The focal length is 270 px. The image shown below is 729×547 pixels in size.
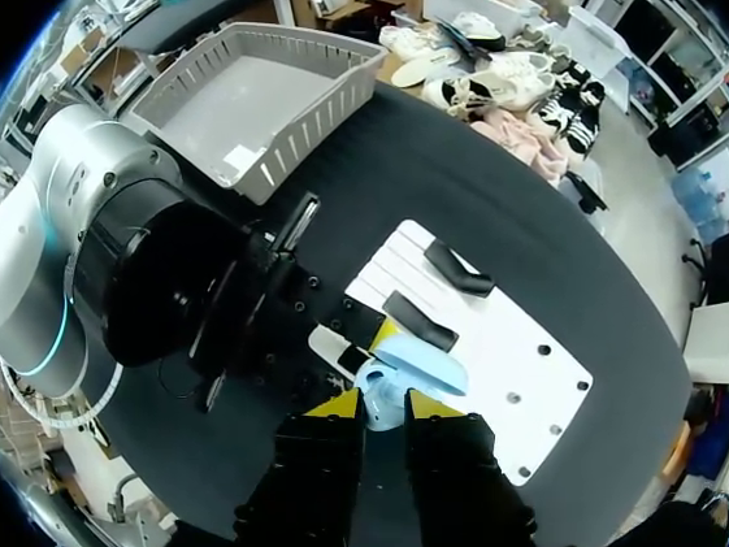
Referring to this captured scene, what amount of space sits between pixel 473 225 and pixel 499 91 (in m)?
0.55

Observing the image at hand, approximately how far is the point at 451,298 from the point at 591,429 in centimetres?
27.5

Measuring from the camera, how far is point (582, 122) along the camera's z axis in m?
0.50

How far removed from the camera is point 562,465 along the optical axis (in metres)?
0.21

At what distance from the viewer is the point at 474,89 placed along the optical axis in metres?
0.50

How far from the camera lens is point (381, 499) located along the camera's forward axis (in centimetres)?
22.1

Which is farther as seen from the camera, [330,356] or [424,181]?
[424,181]

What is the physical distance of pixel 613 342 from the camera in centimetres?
24.1

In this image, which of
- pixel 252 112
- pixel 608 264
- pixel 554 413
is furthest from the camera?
pixel 252 112

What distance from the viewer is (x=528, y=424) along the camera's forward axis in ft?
0.73

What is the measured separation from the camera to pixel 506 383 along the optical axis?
233 millimetres

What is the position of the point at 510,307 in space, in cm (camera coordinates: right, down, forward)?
(14.7, 3.3, 24.9)

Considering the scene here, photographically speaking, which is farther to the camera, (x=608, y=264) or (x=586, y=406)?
(x=608, y=264)

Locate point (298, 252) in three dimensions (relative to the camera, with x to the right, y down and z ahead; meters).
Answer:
(-0.069, -0.022, 0.278)

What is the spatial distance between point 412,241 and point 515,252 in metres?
0.12

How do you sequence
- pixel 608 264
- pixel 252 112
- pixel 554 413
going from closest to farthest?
pixel 554 413 < pixel 608 264 < pixel 252 112

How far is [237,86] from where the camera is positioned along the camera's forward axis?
0.34 meters

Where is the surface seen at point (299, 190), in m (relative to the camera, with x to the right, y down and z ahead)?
(-0.074, -0.094, 0.293)

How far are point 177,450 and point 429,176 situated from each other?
46.4 cm

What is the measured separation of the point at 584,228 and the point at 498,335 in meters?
0.20

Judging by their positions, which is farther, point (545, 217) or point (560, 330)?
point (545, 217)

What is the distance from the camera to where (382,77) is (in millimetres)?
630

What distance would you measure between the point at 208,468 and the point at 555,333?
1.457 ft
